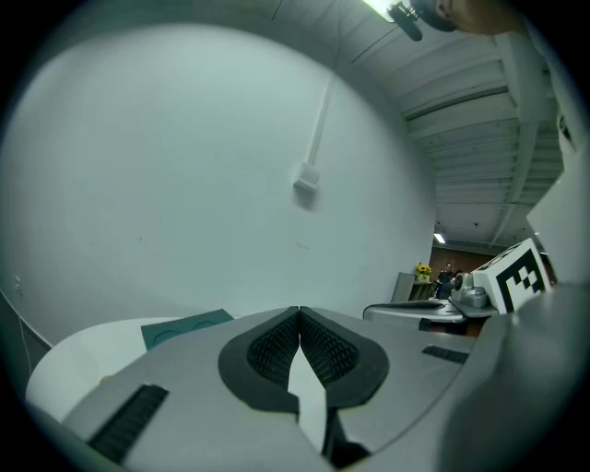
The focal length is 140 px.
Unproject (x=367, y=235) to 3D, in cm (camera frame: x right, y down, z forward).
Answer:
(39.9, -0.6, 74.7)

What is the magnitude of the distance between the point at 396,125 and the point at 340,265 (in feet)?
4.196

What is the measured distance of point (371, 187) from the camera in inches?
28.82

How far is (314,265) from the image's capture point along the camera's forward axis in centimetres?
60.7

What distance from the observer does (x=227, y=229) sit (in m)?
0.440

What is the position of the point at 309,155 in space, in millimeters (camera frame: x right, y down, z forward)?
(50, -343, 537)

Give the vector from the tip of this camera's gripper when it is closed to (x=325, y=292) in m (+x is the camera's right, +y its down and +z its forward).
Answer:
(0.132, 0.225, 0.544)

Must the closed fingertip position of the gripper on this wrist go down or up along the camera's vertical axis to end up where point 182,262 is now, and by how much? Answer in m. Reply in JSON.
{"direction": "down", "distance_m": 0.032}

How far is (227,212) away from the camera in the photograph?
1.427 ft

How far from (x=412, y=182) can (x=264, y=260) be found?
137.0 cm

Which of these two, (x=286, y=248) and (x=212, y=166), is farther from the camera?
(x=286, y=248)

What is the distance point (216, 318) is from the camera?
325 mm

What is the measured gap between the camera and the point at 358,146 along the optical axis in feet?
2.169

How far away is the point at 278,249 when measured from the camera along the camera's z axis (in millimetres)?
527

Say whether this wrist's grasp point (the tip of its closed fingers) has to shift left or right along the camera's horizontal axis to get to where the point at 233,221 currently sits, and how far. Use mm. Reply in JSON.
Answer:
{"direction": "left", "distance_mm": 225}

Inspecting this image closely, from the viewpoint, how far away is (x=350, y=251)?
69.9 centimetres

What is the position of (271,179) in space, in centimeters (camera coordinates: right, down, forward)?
(-9.6, -21.2, 48.7)

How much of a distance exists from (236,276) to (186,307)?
224 mm

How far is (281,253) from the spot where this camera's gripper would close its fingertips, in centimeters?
42.9

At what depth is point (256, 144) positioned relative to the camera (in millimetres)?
447

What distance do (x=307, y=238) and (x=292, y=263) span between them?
12.0 cm

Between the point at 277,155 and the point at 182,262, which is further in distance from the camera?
the point at 277,155

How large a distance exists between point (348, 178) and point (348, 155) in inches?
5.11

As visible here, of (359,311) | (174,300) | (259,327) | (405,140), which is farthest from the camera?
(405,140)

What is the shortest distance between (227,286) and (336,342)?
489 millimetres

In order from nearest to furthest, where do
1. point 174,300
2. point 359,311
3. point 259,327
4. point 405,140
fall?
point 259,327, point 174,300, point 359,311, point 405,140
